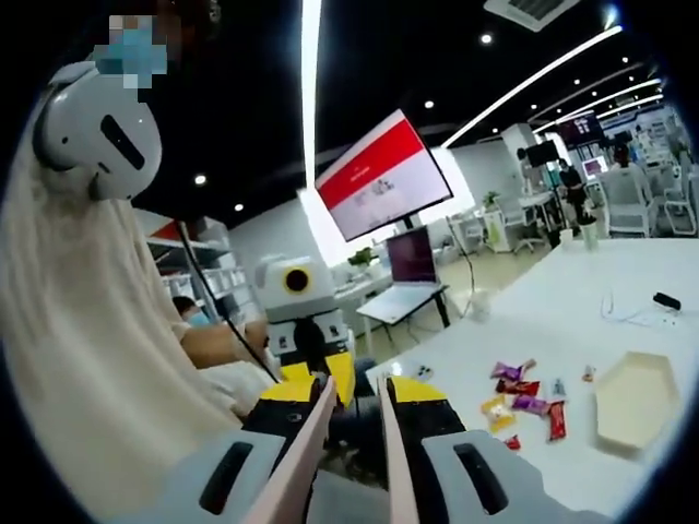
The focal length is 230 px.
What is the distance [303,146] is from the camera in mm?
3122

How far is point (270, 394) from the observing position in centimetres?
8.0

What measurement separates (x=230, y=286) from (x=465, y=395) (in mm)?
2541

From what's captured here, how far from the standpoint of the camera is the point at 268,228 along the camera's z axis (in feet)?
14.867

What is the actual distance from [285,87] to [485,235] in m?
4.051

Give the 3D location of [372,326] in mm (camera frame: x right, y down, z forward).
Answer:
(261, 762, 3055)

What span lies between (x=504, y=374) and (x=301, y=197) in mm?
4738

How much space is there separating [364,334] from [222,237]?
92.87 inches

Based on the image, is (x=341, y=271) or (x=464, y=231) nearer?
(x=341, y=271)

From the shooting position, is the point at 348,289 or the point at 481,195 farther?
the point at 481,195

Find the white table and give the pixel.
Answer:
[612, 294]

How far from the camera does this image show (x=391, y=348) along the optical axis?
7.690 ft

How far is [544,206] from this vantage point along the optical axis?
8.727ft

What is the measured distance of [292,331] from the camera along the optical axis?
0.724 ft

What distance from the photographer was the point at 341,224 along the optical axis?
1.096m

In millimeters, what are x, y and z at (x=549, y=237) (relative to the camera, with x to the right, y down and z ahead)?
(3097, -523, 2650)

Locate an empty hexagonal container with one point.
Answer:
(635, 402)

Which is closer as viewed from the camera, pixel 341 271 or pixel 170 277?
pixel 170 277

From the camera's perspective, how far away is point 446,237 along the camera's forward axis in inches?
192.11
